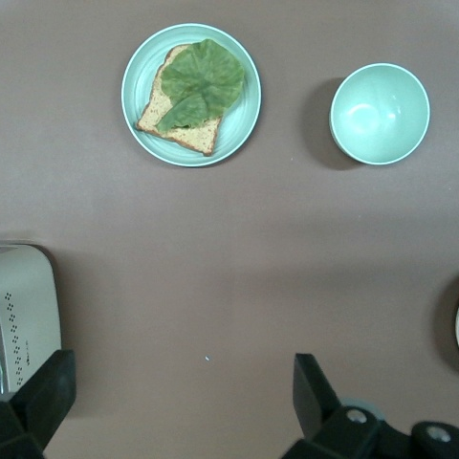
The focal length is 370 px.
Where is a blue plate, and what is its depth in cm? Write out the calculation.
Pixel: (238, 123)
Opposite edges: (191, 24), (191, 166)
Size in pixels = 166 - 24 = 142 px
True size ~ 20.0 cm
Distance from the camera = focal length * true size / size in pixels = 370 * 20.0 / 142 = 52.1 cm
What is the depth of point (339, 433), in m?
0.098
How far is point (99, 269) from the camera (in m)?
0.573
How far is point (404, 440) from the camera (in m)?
0.102
